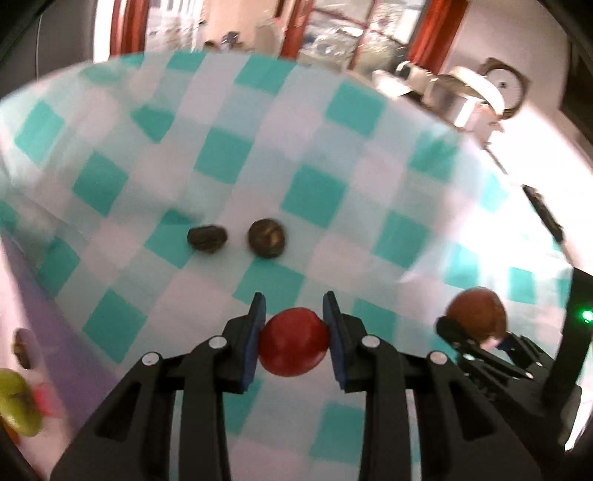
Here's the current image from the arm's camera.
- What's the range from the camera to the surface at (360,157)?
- 22.0 centimetres
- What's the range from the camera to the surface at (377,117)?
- 20.7 centimetres
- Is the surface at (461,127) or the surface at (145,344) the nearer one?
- the surface at (145,344)
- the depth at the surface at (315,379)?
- 17.0 centimetres
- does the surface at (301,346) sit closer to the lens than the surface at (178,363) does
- no
